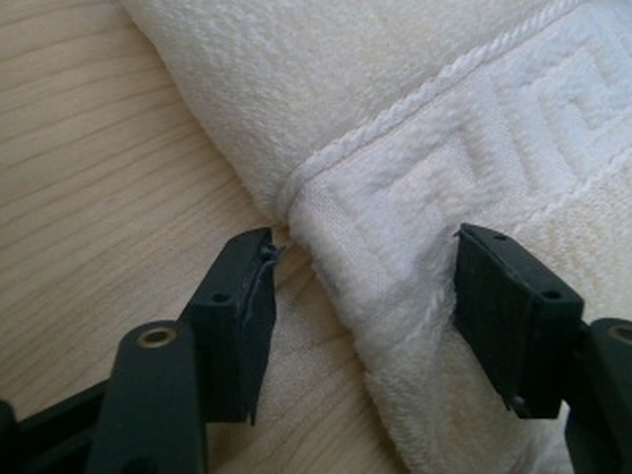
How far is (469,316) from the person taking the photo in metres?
0.09

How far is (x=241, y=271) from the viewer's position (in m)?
0.08

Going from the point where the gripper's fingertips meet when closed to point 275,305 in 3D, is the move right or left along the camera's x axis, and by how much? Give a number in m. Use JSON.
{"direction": "left", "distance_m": 0.021}

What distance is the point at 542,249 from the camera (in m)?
0.10

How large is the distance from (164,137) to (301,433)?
90 mm

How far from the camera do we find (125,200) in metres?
0.12

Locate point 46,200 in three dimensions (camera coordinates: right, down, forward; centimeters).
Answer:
(-7.1, -1.0, 11.3)

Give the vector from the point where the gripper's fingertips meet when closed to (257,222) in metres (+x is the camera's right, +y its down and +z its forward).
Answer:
(-0.027, -0.012, 0.004)

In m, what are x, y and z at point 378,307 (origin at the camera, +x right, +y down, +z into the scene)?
(0.013, 0.014, 0.088)

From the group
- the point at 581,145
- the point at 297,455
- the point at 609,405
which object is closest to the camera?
the point at 609,405

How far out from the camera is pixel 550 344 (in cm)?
7.0

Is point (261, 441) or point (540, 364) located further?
point (261, 441)

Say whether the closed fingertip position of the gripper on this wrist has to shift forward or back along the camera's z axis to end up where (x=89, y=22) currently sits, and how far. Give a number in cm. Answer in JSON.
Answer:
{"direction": "forward", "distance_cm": 2.8}

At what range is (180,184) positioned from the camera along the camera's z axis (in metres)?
0.12

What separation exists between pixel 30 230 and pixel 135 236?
25 millimetres

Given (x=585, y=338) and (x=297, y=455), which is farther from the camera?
(x=297, y=455)

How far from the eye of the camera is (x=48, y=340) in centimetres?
9.8

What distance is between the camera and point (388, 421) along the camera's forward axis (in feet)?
0.30

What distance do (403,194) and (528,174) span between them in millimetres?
39

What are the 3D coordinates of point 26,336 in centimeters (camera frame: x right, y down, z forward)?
(-6.6, 2.3, 9.8)

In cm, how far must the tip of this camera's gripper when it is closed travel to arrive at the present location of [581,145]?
7.5

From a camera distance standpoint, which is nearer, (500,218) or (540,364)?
(540,364)

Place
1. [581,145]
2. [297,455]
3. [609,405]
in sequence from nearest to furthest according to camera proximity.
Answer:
[609,405] < [297,455] < [581,145]

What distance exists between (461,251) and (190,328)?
5.9 cm

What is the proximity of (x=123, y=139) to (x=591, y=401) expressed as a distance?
0.13 metres

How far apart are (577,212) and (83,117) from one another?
140 millimetres

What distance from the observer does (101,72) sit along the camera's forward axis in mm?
134
